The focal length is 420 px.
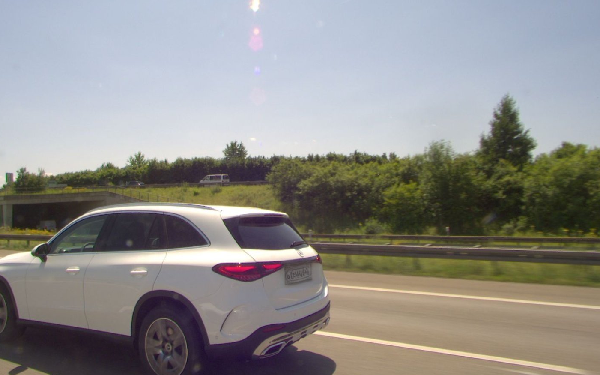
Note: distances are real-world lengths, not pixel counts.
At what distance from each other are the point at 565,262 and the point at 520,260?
89cm

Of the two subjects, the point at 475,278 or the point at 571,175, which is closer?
the point at 475,278

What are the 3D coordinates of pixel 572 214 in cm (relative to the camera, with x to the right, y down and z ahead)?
(1714, 170, 2847)

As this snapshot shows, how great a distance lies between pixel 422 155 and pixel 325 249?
118ft

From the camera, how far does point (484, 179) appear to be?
3436cm

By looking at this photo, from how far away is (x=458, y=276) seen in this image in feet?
36.7

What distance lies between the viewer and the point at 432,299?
8.22m

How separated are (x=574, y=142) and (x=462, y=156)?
8.10m

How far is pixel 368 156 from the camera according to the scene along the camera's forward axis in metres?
60.7

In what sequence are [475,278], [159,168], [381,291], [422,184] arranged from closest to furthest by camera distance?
[381,291]
[475,278]
[422,184]
[159,168]

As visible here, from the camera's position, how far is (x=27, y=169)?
206 ft

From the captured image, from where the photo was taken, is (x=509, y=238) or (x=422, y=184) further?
(x=422, y=184)

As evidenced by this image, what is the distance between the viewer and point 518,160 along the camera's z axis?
33453mm

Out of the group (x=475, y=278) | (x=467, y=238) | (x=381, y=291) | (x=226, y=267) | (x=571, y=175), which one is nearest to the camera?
(x=226, y=267)

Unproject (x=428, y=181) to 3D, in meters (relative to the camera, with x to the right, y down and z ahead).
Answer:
(9.68, -0.39, 33.31)

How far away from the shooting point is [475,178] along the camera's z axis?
104ft

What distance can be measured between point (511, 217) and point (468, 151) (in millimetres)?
6244

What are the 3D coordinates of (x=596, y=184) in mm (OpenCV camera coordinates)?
(17860, -78, 27483)

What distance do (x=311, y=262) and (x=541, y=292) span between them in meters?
7.96

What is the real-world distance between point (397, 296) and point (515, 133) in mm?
30404

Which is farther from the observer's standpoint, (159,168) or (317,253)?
(159,168)

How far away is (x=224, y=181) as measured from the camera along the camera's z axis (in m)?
60.7

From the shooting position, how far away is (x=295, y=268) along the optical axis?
3128 mm
